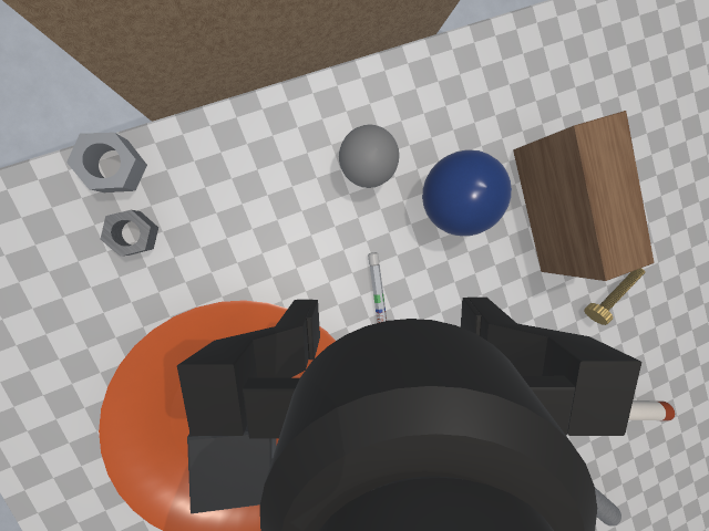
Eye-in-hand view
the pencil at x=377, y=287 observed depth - 24.7 cm
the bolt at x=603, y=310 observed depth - 27.1 cm
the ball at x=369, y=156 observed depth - 20.7 cm
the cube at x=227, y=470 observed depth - 19.6 cm
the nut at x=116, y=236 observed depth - 21.5 cm
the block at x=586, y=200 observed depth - 21.4 cm
